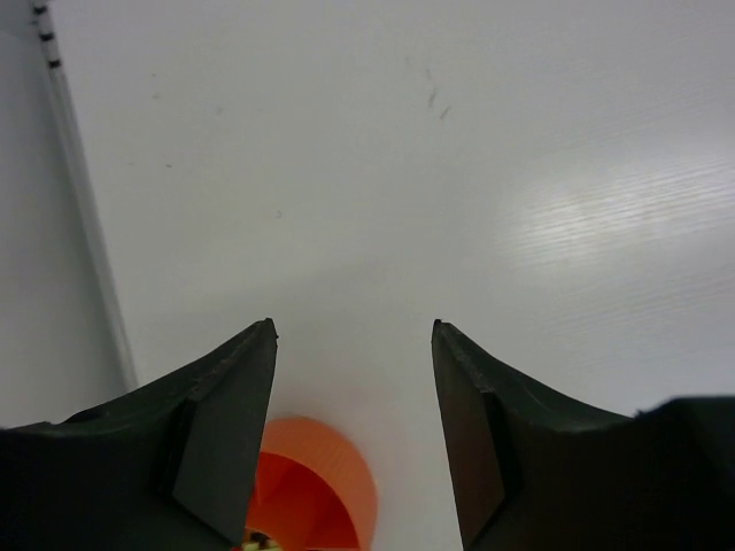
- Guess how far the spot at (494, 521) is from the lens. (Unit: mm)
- 78 millimetres
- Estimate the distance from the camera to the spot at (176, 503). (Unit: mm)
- 74 millimetres
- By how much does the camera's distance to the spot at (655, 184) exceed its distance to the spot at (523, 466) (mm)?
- 290 millimetres
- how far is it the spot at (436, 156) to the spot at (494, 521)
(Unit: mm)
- 341 millimetres
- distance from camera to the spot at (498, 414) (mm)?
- 75 millimetres
